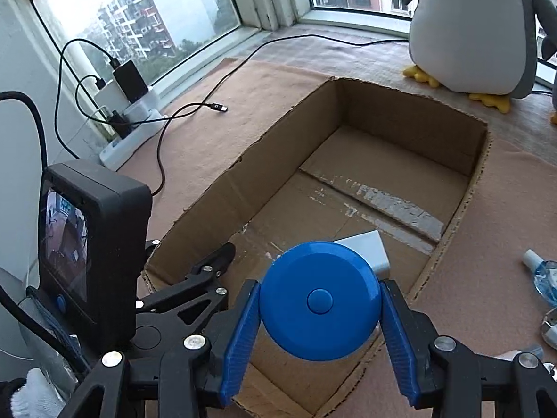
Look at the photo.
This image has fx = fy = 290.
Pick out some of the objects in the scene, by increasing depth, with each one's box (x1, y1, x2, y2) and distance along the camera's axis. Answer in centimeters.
black power adapter: [113, 59, 148, 103]; 34.7 cm
white power strip: [100, 109, 164, 171]; 36.7 cm

